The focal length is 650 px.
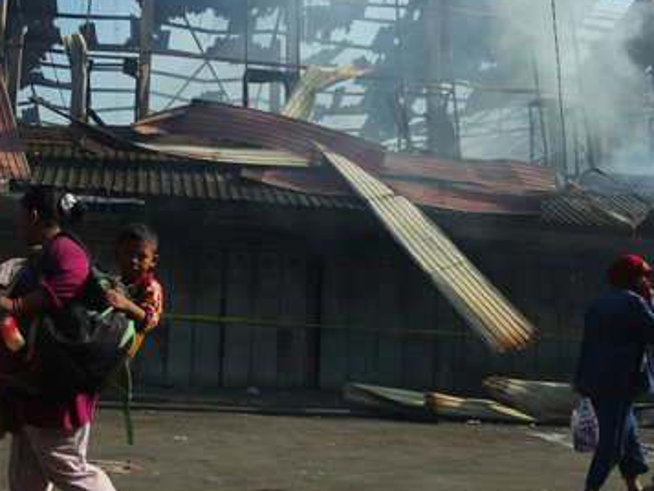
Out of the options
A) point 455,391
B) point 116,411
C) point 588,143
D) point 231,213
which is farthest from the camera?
point 588,143

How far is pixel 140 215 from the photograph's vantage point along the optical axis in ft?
33.7

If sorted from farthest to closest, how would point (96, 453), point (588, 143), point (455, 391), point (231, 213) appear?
point (588, 143)
point (455, 391)
point (231, 213)
point (96, 453)

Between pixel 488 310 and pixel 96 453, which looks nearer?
pixel 96 453

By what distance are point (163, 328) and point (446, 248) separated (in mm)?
4920

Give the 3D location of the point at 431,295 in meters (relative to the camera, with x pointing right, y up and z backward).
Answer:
(1.93, -0.96, -12.40)

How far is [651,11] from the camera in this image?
16113 millimetres

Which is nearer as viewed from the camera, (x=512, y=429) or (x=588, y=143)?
(x=512, y=429)

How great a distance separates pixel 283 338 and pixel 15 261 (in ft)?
29.4

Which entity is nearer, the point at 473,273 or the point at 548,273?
the point at 473,273

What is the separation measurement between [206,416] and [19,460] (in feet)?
20.0

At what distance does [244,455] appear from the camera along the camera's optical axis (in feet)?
20.0

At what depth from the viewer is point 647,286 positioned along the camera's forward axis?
479 cm

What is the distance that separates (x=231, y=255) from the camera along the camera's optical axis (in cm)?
1154

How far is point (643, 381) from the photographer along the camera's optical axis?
178 inches

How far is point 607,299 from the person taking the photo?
15.4 feet

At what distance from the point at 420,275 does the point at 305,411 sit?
4000mm

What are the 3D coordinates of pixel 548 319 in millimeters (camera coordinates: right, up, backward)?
(4207, -1437, -12826)

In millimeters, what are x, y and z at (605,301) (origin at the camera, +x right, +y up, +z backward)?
(1923, -396, -4707)

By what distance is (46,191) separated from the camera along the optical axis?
285 centimetres

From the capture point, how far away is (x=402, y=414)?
9.59m

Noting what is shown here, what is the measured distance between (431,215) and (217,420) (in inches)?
187

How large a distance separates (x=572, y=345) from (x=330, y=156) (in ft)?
19.8
